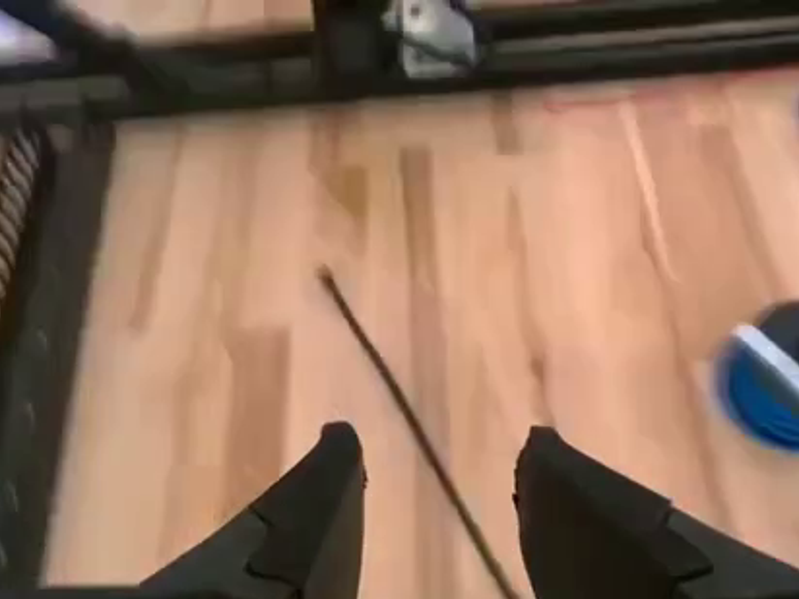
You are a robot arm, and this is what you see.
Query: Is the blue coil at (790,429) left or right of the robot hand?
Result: right
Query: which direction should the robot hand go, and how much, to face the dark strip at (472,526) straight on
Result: right 0.033 metres; down 0.132 metres
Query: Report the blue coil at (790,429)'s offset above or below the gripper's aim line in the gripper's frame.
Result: down 0.084 metres
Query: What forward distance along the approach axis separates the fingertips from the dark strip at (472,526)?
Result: about 0.160 metres
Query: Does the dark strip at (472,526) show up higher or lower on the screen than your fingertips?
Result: lower
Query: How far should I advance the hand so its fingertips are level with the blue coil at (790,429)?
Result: about 0.169 metres
